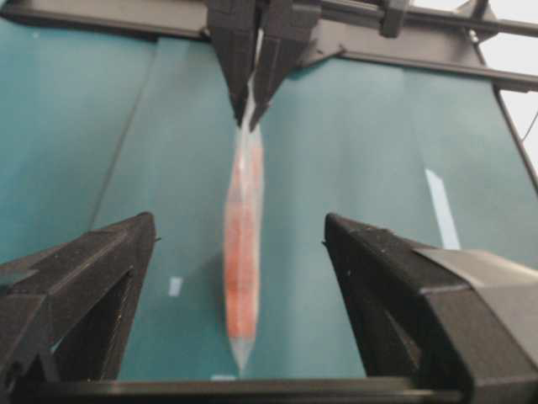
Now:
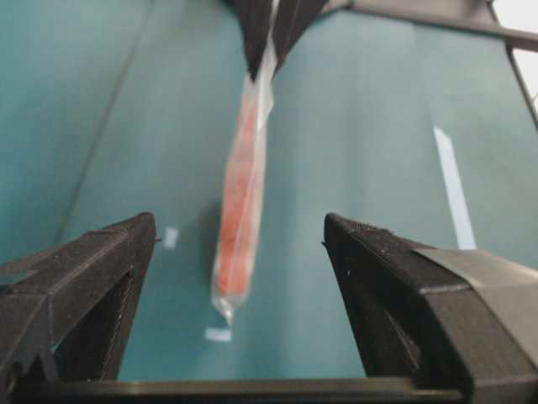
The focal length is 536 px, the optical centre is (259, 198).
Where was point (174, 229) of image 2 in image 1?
[178, 277]
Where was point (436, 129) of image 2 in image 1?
[427, 169]
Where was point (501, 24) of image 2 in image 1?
[488, 66]
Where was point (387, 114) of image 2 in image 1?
[380, 158]
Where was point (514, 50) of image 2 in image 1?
[501, 91]
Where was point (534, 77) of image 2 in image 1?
[521, 116]
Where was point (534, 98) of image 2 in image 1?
[523, 139]
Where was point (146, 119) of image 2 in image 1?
[149, 170]
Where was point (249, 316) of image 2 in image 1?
[252, 360]
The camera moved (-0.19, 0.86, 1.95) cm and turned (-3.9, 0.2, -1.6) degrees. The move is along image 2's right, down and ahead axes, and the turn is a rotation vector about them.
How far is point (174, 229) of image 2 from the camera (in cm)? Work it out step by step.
Same point in image 1: (178, 277)
Lens distortion: small
Without the rotation = (178, 277) rotated by (3.9, -0.2, 1.6) degrees = (175, 238)
Disparity in y = 238 - 229 = 9 px, too small to triangulate
Depth by eye ≈ 43.3 cm
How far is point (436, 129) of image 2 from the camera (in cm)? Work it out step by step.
Same point in image 1: (427, 169)
Lens distortion: small
Without the rotation = (427, 169) rotated by (3.9, -0.2, 1.6) degrees = (427, 137)
Disparity in x = 427 - 436 = -9 px, too small to triangulate
Depth by eye ≈ 56.7 cm
